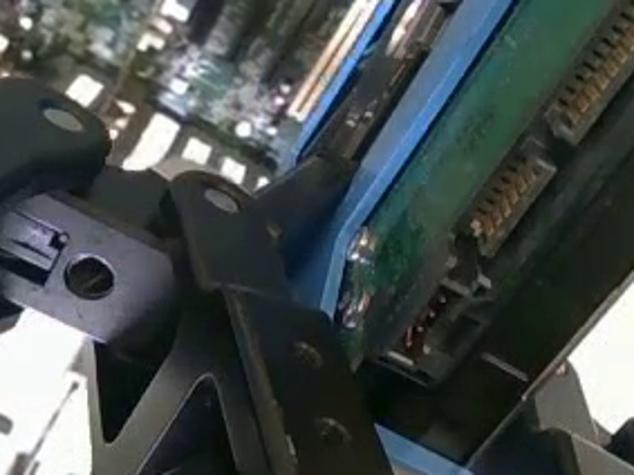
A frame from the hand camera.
Q1. distance camera the point at (292, 189)
Use millimeters.
A1. About 139 millimetres.

Q2. Taking depth into account, what's the distance between the point at (292, 189) and the point at (173, 202), in millimeters?
A2. Just about 29 millimetres.

Q3. What's the depth to the point at (373, 272), in millimeters?
A3. Roughly 125 millimetres from the viewpoint.

Q4. Which object, the point at (173, 202) or the point at (63, 420), has more distance to the camera?
A4. The point at (63, 420) is the more distant one.

Q5. Check whether the distance from the camera to the point at (113, 458) is below 200 millimetres. Yes or no?
A5. yes

Q6. From this vantage point, how far off is the point at (496, 455), in millimeters?
A6. Its depth is about 117 millimetres.

Q7. How far is the point at (565, 110) from me, looking through this camera, in millimeters?
A7. That's 102 millimetres.

Q8. Straight-line distance, the point at (565, 110) to the point at (496, 455), in millimeters?
A8. My estimate is 46 millimetres.

